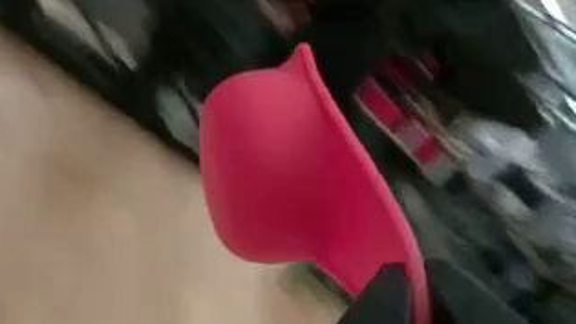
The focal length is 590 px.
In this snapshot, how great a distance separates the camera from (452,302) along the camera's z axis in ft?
0.271

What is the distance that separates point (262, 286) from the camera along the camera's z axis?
2.022ft

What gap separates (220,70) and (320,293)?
0.963 ft

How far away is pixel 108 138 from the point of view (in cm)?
59.1

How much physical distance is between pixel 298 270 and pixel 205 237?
0.552ft

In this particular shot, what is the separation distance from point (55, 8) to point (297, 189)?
1.899 ft

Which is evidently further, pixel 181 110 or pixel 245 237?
pixel 181 110

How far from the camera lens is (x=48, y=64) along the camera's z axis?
604 millimetres

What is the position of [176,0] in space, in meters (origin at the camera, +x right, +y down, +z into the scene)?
(-0.110, -0.162, 0.617)

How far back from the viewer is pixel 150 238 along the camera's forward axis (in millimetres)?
519

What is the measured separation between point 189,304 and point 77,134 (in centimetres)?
18.6

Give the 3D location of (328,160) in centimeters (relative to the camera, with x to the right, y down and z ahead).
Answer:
(0.9, 0.0, 12.6)

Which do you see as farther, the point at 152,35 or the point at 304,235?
the point at 152,35

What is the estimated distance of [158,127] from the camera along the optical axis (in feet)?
2.200

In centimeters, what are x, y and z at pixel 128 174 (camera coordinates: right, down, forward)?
(-14.6, 1.2, 57.0)

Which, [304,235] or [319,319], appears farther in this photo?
[319,319]

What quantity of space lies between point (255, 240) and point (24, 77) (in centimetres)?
48.2

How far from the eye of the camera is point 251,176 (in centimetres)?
13.2

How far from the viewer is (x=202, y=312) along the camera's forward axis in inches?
19.62

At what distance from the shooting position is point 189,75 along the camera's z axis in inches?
25.59

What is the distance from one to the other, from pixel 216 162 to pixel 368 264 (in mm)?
43
